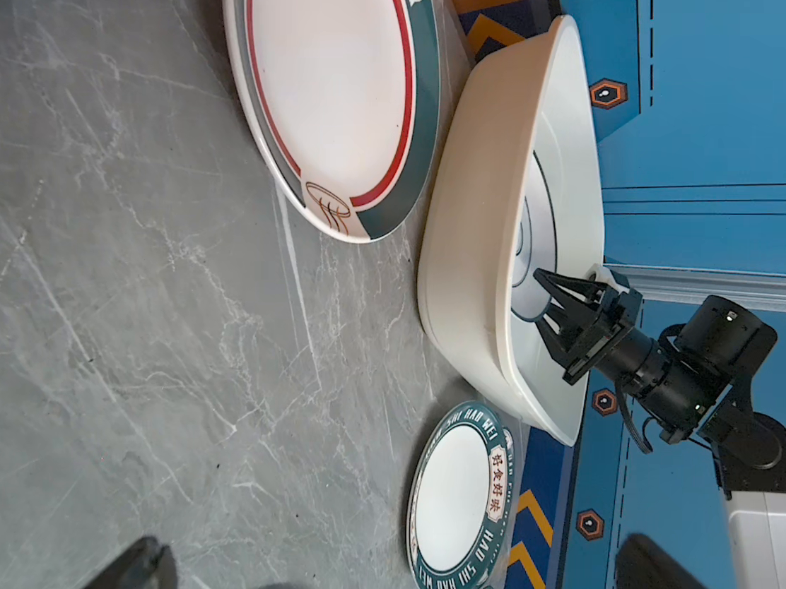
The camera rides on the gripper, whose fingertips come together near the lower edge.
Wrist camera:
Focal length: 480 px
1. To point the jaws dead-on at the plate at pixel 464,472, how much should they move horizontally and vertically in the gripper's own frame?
Right 8.1 cm, then down 29.9 cm.
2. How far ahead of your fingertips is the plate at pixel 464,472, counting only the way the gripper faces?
31.0 cm.
